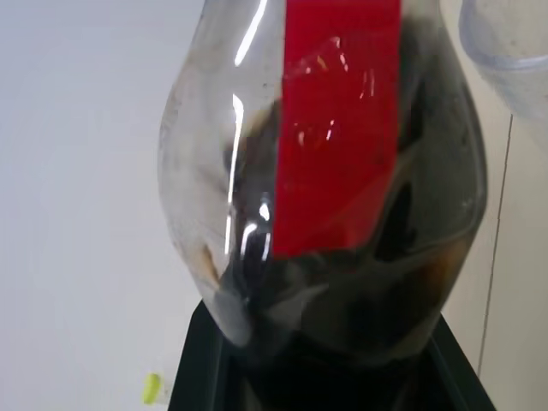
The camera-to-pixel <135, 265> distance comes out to 0.506 m.
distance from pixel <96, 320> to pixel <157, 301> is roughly 0.085 m
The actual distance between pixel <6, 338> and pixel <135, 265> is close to 0.178 m.
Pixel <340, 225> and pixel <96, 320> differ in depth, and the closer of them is pixel <340, 225>.
